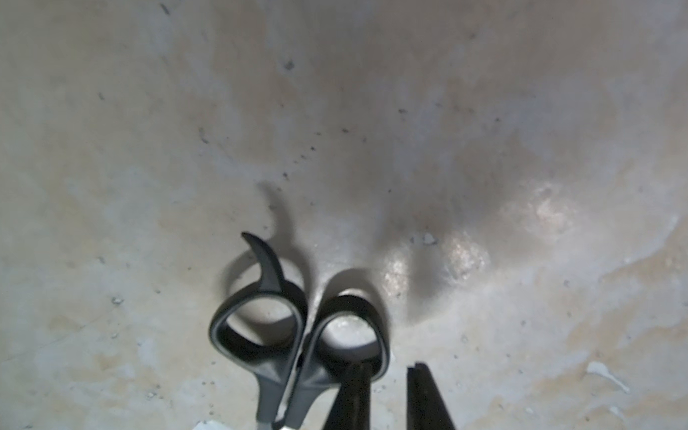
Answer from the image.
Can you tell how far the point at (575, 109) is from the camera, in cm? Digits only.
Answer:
7.6
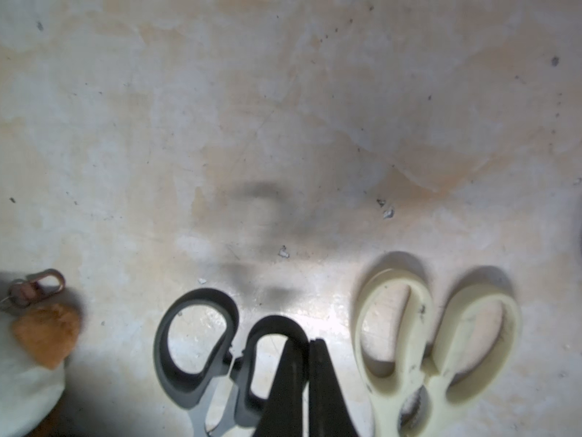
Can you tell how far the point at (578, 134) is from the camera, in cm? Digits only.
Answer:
10.5
